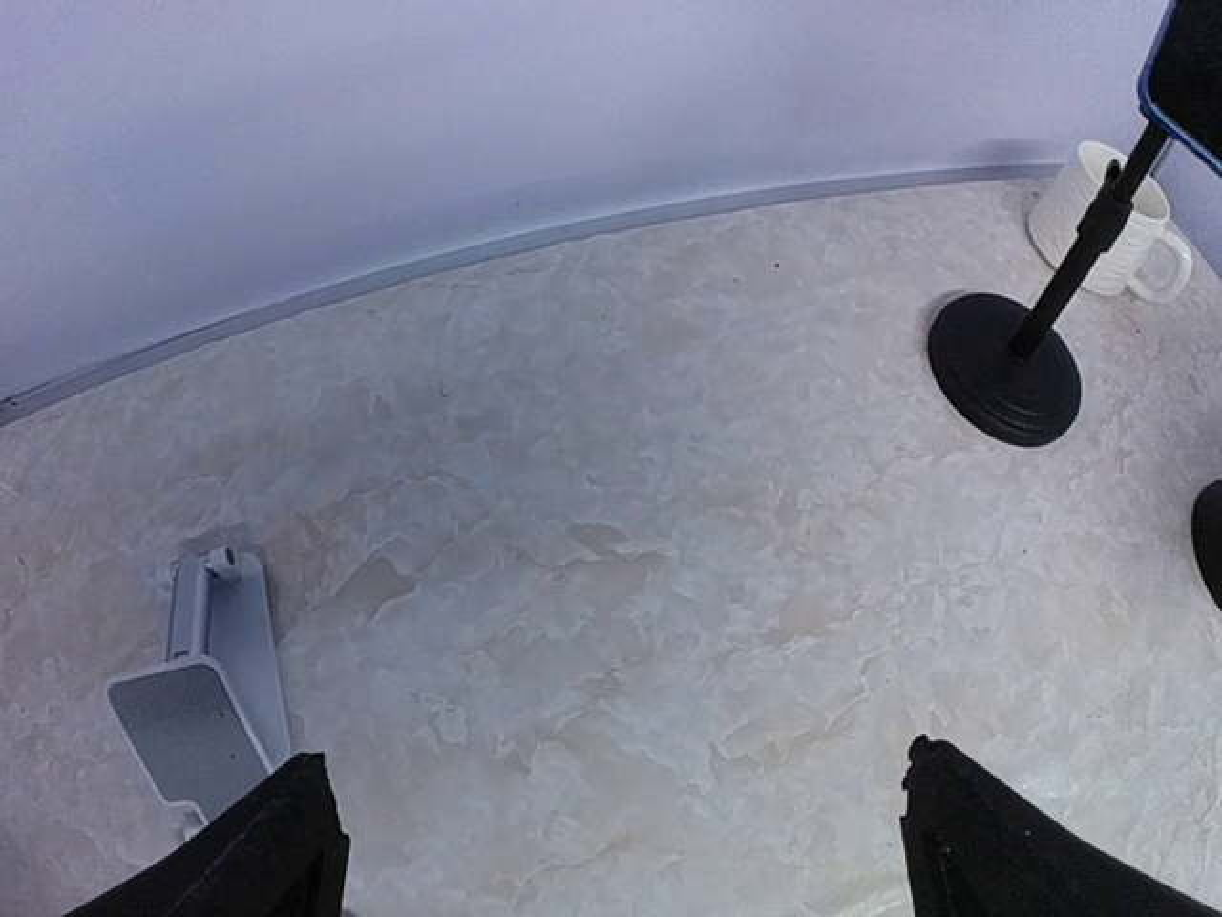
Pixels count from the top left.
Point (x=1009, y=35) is 12.9 cm above the tabletop.
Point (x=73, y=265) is 7.5 cm above the tabletop.
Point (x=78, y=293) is 5.2 cm above the tabletop.
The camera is 30.6 cm above the tabletop.
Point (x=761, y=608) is 0.0 cm above the tabletop.
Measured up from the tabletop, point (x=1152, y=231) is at 7.5 cm.
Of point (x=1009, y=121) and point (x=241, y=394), point (x=1009, y=121) is higher.
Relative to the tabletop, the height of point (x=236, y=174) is 9.3 cm.
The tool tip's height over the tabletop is 20.0 cm.
